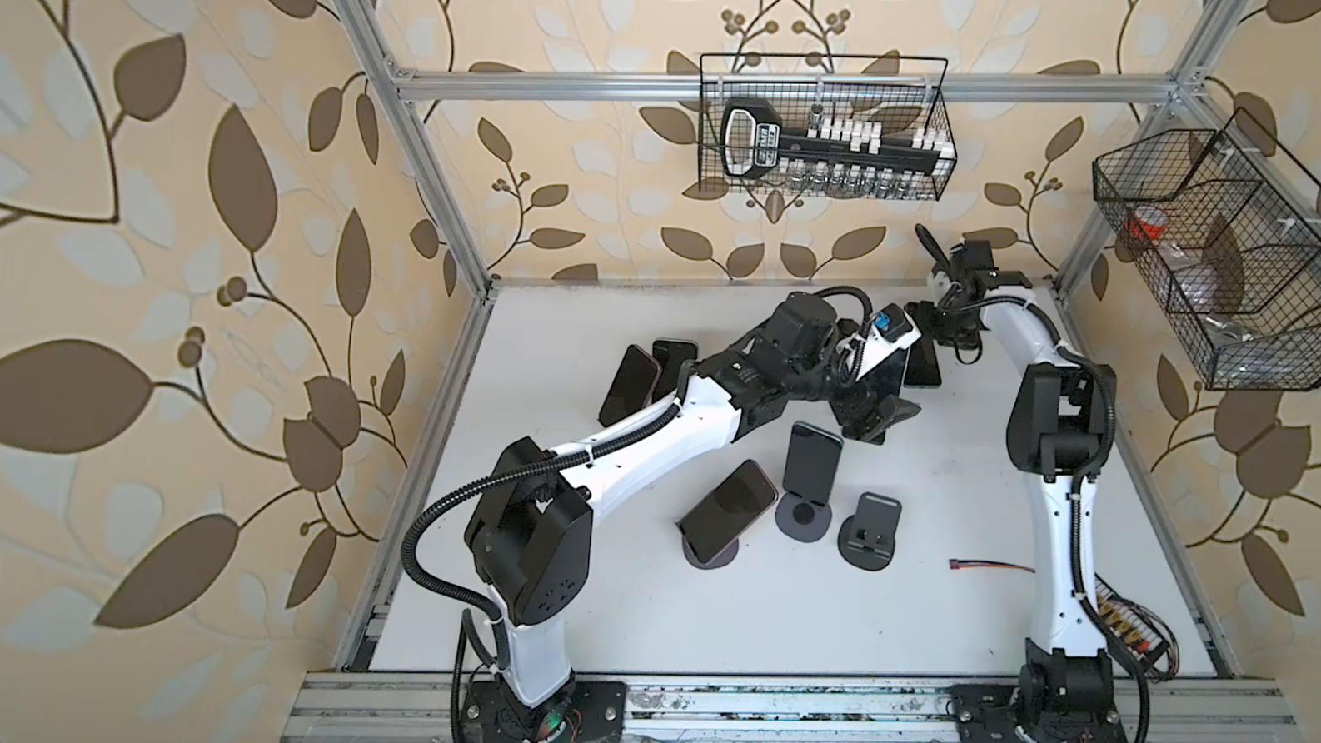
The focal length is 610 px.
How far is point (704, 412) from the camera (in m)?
0.566
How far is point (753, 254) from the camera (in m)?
1.214
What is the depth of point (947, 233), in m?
1.176
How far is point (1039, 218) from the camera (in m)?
1.154
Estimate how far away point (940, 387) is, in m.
1.066
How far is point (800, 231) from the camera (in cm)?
117.2
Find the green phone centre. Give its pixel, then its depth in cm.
(817, 453), 79.4 cm
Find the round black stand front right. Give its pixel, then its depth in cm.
(856, 539), 84.5 cm
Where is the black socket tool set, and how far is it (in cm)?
(755, 143), 86.2 cm
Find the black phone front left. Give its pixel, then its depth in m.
(716, 520), 0.854 m
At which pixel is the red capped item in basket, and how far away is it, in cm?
(1147, 221), 88.8 cm
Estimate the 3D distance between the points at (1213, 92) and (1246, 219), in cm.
23.7
